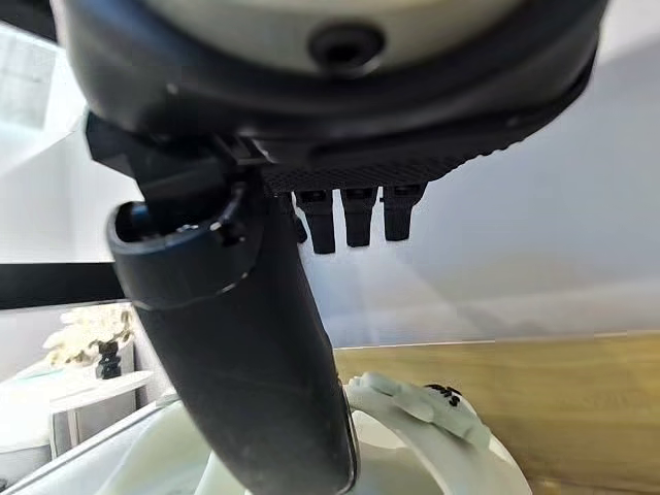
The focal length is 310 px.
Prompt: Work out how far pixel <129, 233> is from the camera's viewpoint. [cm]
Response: 6.6 centimeters

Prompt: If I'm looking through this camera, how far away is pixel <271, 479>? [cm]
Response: 9.4 centimeters

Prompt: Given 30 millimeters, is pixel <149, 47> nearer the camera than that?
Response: no

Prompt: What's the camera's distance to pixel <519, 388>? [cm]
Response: 19.3 centimeters

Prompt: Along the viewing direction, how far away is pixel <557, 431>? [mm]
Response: 178 millimeters

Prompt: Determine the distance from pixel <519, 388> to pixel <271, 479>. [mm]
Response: 168 millimeters

